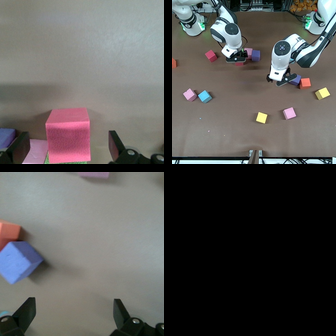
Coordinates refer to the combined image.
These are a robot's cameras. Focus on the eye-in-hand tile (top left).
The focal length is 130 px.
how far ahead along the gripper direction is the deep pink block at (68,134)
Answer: About 0.4 in.
